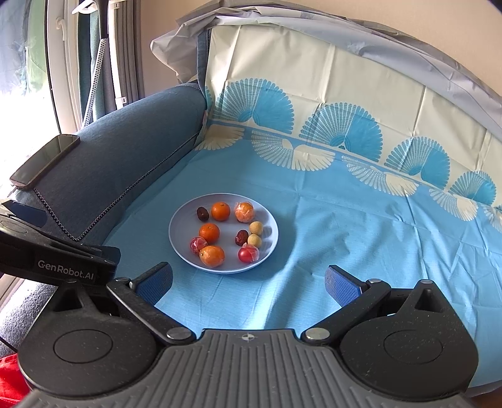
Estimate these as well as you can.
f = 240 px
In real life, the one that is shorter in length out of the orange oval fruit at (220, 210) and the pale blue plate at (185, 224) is the orange oval fruit.
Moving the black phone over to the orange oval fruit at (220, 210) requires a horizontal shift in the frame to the right.
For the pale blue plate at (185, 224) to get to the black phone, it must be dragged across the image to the left.
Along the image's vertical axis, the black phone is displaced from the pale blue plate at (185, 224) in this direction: up.
